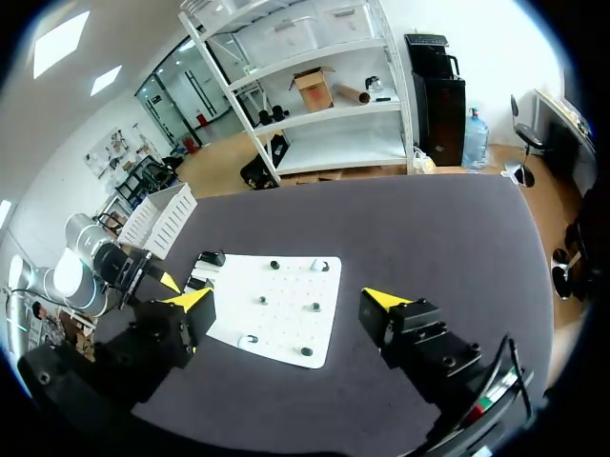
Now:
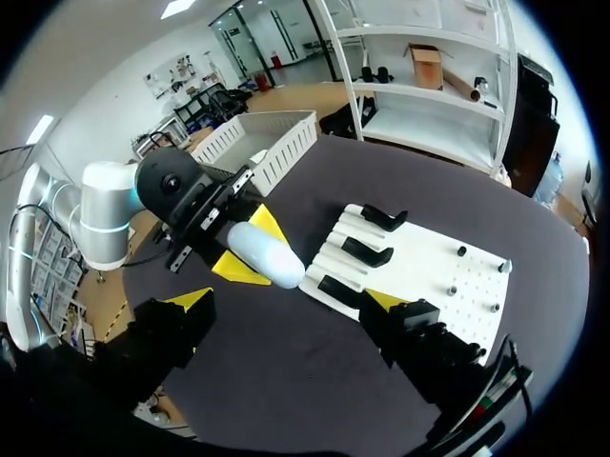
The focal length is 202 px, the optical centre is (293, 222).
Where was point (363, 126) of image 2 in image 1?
[276, 165]
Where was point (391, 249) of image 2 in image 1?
[208, 278]
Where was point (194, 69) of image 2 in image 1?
[127, 144]
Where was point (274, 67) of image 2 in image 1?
[200, 125]
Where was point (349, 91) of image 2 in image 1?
[253, 139]
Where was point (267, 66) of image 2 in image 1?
[191, 127]
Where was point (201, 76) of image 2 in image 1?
[134, 149]
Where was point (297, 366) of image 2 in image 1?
[182, 370]
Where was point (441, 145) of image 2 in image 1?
[351, 157]
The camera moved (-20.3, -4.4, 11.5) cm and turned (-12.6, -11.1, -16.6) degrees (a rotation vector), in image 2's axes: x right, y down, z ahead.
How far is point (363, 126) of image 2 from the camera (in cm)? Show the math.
Same point in image 1: (276, 165)
Lens distortion: too large to triangulate
Estimated depth: about 146.9 cm
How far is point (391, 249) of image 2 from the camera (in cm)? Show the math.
Same point in image 1: (208, 278)
Lens distortion: too large to triangulate
Estimated depth: about 21.6 cm
